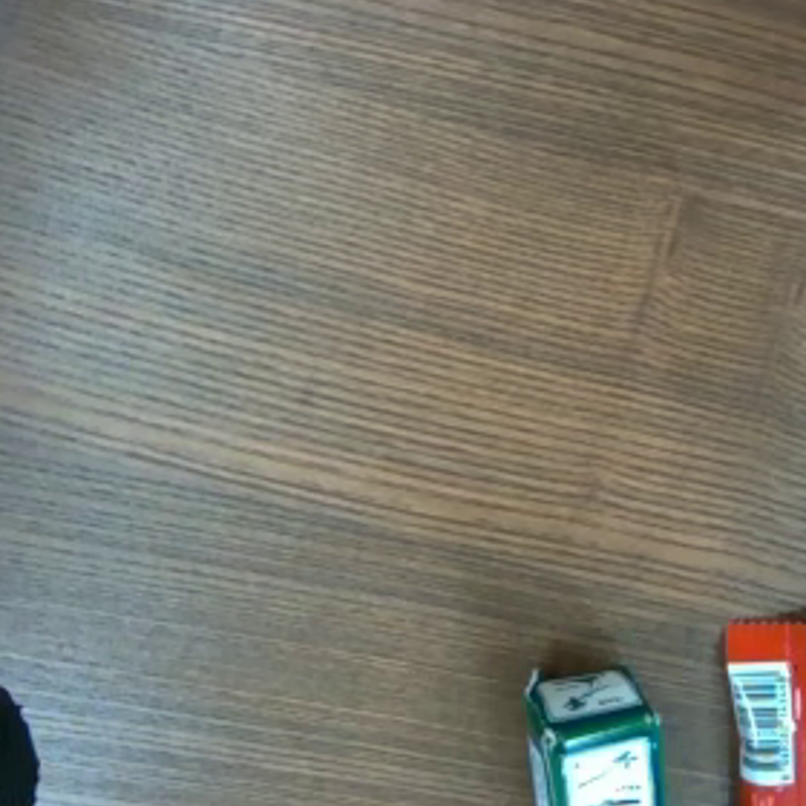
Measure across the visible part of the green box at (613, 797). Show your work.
Real size ≈ 3.1 cm
Opposite edges: (537, 805), (664, 793)
Size in pixels = √((664 - 537)² + (805 - 793)²) = 128 px
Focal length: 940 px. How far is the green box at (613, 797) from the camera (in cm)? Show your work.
Distance from the camera = focal length × real size / size in pixels = 940 × 3.1 / 128 = 22.8 cm
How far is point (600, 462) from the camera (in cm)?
24.3
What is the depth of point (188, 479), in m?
0.232
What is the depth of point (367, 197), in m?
0.229
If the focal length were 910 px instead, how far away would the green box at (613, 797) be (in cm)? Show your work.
Distance from the camera = focal length × real size / size in pixels = 910 × 3.1 / 128 = 22.0 cm
